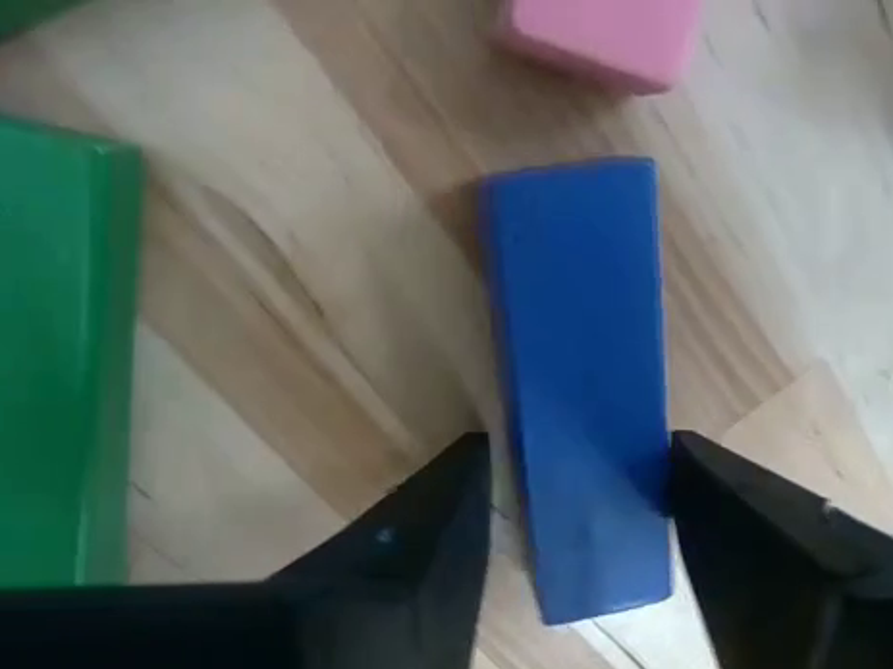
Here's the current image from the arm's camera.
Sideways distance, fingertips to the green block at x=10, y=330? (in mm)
76 mm left
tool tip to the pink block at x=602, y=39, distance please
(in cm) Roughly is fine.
7 cm
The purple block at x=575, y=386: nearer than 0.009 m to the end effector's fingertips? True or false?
false
